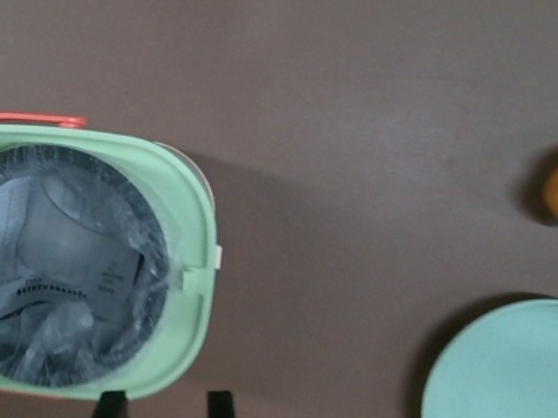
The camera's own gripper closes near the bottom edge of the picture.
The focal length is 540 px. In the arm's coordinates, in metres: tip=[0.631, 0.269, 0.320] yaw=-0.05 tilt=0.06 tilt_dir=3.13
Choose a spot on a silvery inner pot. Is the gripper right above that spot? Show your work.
Silvery inner pot: pixel (52, 269)
Spot straight below the gripper: (205, 279)
Offset right in the picture ≈ -0.085 m
Offset up in the picture ≈ 0.009 m
Picture right, in the arm's axes = (cos(yaw), sin(yaw)) = (cos(-0.05), sin(-0.05)) = (0.999, -0.050)
Picture up, in the arm's axes = (-sin(yaw), cos(yaw)) = (0.050, 0.999)
Move = offset right × picture right + offset up × picture up = -0.085 × (0.999, -0.050) + 0.009 × (0.050, 0.999) = (-0.084, 0.013) m
Target = tip + move = (0.631, 0.269) + (-0.084, 0.013) = (0.547, 0.282) m
Distance to move = √((-0.084)² + 0.013²) = 0.085 m
Lined up (within 0.02 m)? 0.085 ≥ 0.02, so no
